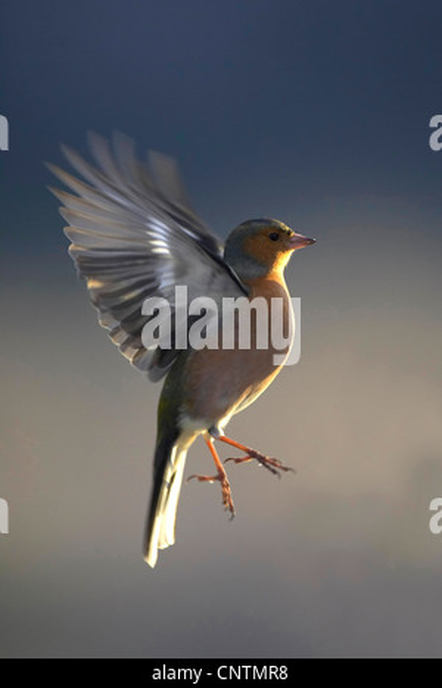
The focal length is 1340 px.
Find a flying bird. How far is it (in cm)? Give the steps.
Position in the image: (152, 264)
Opposite edges: (125, 137), (232, 514)
Size in pixels = √((232 - 125)² + (514 - 137)²) = 392 px
Physical size ≈ 15.0 cm
Distance = focal length · physical size / size in pixels = 1340 · 15.0 / 392 = 51.3 cm
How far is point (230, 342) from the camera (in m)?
0.516
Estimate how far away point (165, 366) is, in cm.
52.9
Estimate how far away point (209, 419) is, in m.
0.524
